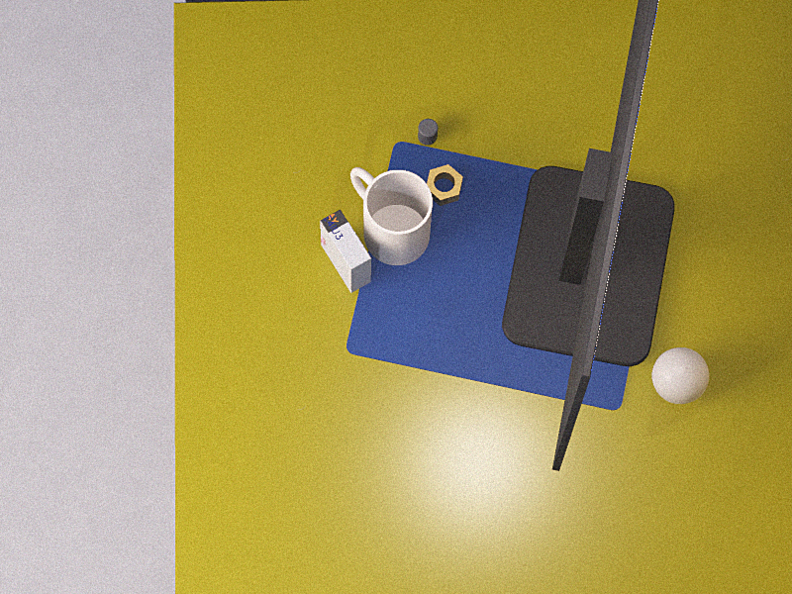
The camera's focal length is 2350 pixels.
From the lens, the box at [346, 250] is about 2.60 m away.
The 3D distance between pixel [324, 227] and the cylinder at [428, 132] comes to 0.19 m.
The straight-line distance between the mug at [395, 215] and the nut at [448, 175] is 0.08 m.
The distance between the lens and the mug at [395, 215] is 2.70 m.
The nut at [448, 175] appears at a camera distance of 2.71 m.
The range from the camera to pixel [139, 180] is 3.61 m.
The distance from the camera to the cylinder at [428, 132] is 2.71 m.
